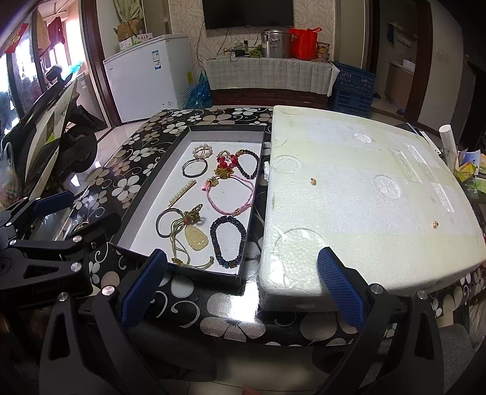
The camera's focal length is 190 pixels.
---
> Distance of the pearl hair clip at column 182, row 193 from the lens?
roughly 11.3 inches
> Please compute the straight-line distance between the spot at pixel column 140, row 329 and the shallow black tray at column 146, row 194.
roughly 7.7 inches
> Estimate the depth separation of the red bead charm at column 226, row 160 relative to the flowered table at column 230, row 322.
roughly 6.8 inches
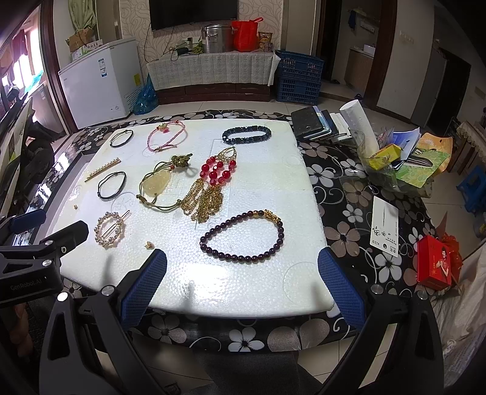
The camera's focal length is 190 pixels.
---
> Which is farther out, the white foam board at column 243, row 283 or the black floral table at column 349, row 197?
the black floral table
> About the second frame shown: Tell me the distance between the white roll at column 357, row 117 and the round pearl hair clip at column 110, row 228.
roughly 17.9 inches
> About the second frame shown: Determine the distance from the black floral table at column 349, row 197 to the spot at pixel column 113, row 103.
roughly 77.9 inches
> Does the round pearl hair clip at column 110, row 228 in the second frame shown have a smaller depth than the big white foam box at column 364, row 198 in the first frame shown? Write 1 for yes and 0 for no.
0
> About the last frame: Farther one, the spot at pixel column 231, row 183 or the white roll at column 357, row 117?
the white roll at column 357, row 117
